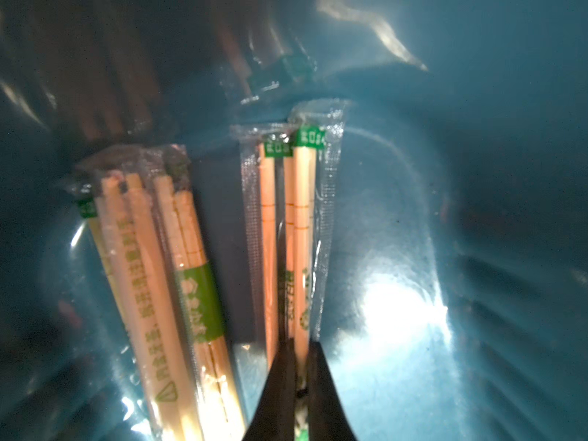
Question: I need to know which is nearer the camera, point [289, 138] or point [358, 395].
Answer: point [289, 138]

Question: I need to know which is nearer the camera, point [96, 316] or point [219, 35].
Answer: point [219, 35]

Question: Where along the depth axis is point [239, 340], counting from the camera, in m?
Answer: 0.090

Question: Estimate the distance between the camera and point [148, 252]. Give it in m.
Answer: 0.079

Question: How far into the scene is point [289, 308], counting from the camera, in m?
Answer: 0.084

Question: how far point [219, 35] from point [289, 138]
Give it in m.
Answer: 0.034

Question: Any idea how far point [289, 308] is from point [239, 340], in m?
Answer: 0.023

